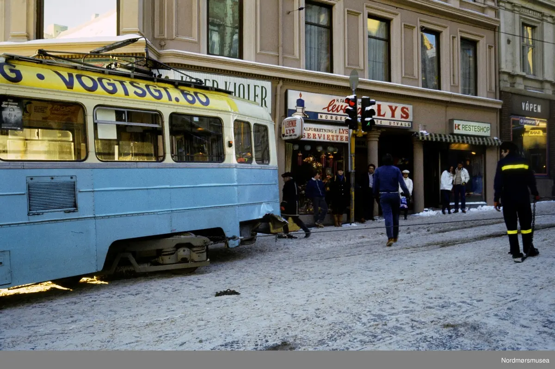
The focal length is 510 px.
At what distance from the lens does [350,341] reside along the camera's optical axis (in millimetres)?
4488

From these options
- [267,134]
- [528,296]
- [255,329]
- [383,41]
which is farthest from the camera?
[383,41]

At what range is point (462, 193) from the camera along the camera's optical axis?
63.0 ft

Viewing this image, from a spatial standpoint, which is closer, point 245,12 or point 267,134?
point 267,134

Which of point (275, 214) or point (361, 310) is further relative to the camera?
point (275, 214)

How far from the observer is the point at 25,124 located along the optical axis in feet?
20.9

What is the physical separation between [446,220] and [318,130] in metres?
5.00

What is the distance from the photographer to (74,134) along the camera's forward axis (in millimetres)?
6859

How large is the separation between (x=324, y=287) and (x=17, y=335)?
3.63 metres

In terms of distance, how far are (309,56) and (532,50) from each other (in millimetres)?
13904

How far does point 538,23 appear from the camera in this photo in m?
25.1

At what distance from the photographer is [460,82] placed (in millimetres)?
21984

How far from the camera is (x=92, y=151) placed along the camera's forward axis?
701 centimetres

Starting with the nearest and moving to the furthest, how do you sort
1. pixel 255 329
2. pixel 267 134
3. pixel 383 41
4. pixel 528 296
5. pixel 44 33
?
pixel 255 329
pixel 528 296
pixel 267 134
pixel 44 33
pixel 383 41

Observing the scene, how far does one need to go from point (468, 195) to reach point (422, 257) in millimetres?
14314

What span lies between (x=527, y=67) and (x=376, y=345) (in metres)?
24.4

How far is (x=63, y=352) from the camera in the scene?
4.51 metres

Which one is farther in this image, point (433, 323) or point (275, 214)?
point (275, 214)

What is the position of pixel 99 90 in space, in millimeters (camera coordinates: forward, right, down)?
(7145, -2480, -1312)

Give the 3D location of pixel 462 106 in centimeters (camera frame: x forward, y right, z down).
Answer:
(2167, 780, -328)

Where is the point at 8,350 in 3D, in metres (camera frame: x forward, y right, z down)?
(4.58, -2.40, 1.48)

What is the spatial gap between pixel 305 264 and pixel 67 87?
4633mm

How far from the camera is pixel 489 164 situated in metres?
22.7
